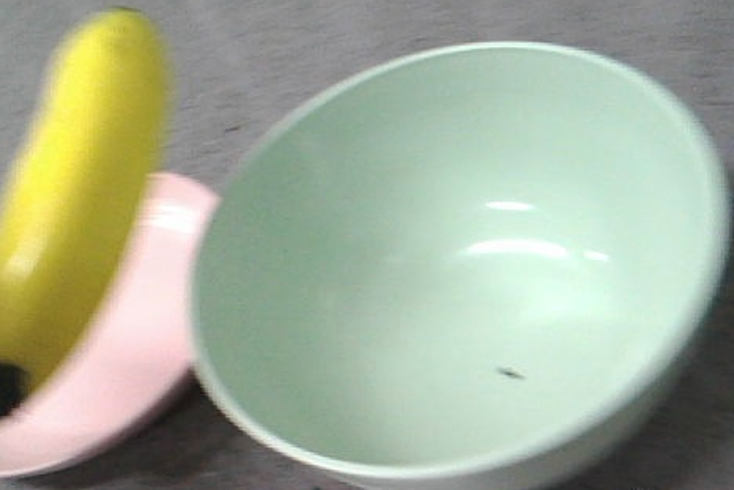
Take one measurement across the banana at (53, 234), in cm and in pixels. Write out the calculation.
True size ≈ 12.4 cm
Edges: (0, 360), (146, 18)
Size in the image = √((146 - 0)² + (360 - 18)²) = 372 px
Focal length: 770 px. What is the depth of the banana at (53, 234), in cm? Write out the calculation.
Depth = focal length × true size / size in the image = 770 × 12.4 / 372 = 25.7 cm
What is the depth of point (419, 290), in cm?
35.5
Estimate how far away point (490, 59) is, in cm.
31.2
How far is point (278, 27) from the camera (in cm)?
55.0
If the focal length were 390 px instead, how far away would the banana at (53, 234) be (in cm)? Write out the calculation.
Depth = focal length × true size / size in the image = 390 × 12.4 / 372 = 13.0 cm
